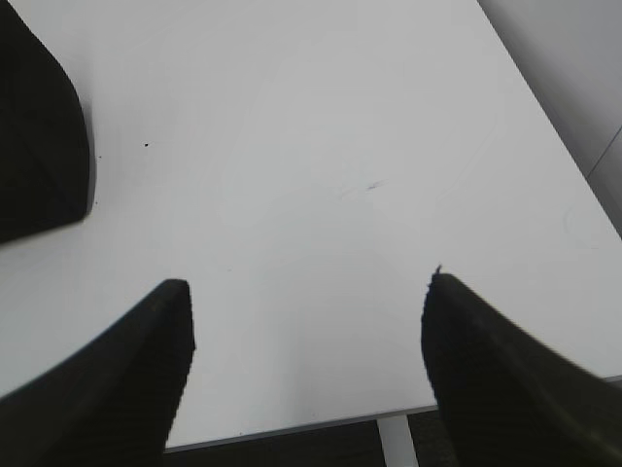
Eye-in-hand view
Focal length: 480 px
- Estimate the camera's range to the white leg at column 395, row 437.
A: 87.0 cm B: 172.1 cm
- A
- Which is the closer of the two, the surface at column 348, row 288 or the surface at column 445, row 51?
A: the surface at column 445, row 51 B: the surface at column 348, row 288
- B
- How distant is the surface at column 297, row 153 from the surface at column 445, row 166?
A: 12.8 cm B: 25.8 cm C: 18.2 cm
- A
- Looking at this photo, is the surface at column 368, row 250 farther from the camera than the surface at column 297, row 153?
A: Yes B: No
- B
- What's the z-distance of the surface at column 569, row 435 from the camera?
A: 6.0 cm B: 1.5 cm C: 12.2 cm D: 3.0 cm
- A
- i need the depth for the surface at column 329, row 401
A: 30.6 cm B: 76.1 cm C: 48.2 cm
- A
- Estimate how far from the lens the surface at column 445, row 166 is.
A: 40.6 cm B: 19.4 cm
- A
